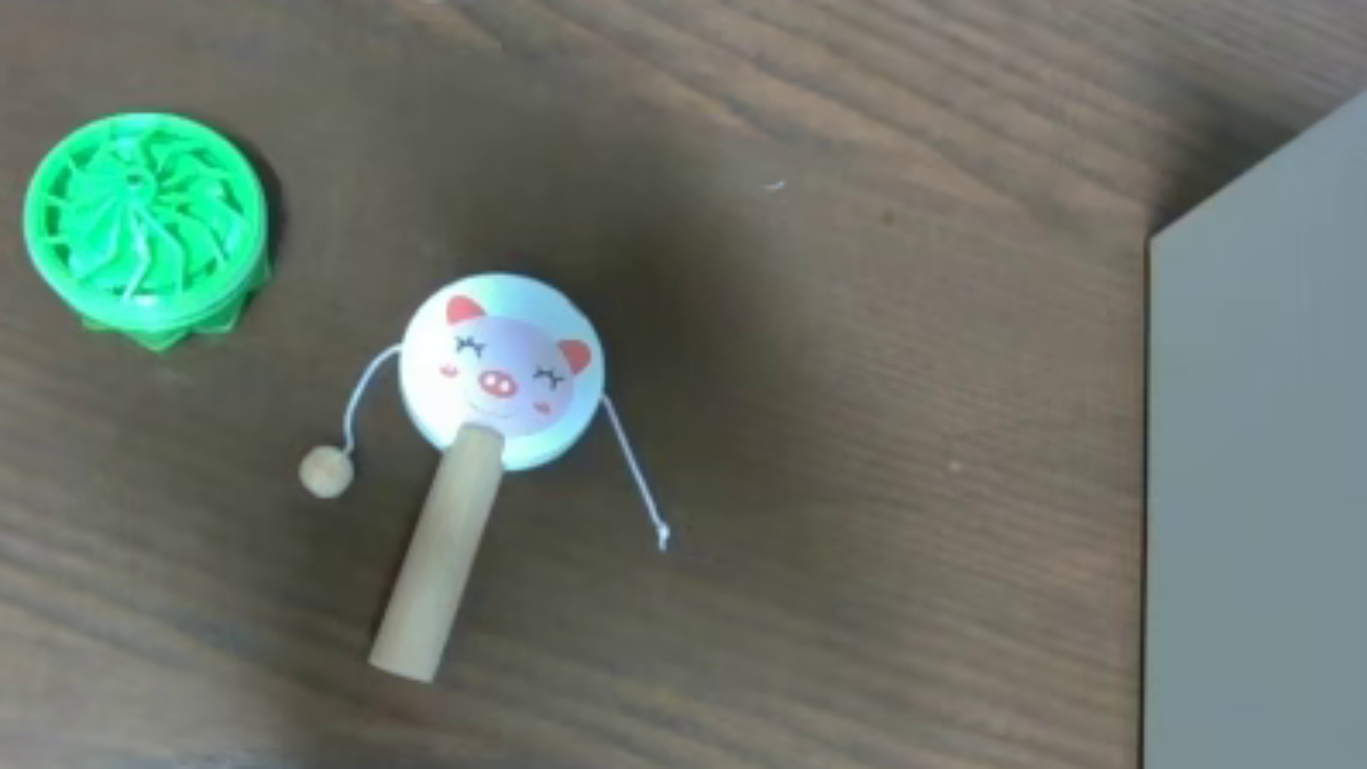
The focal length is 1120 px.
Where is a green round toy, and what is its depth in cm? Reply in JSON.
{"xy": [142, 200], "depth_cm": 24.7}
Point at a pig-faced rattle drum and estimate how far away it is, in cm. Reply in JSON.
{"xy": [499, 351], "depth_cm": 27.2}
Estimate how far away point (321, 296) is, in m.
0.278
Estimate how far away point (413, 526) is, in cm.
26.7
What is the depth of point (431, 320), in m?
0.272
